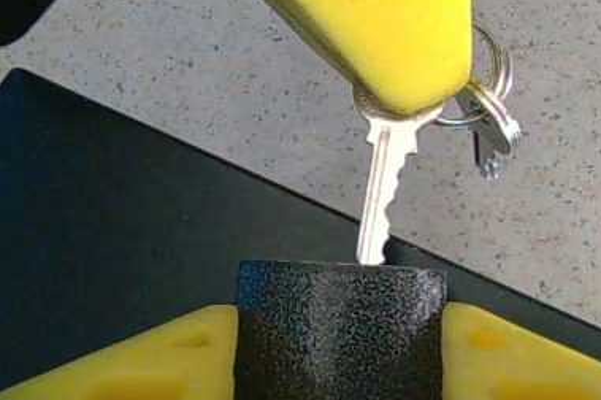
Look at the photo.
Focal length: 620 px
What's the fingertip-to-target distance if the target is the key near (376, 192), in centimetres? Return JSON.
Answer: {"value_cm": 2.4}
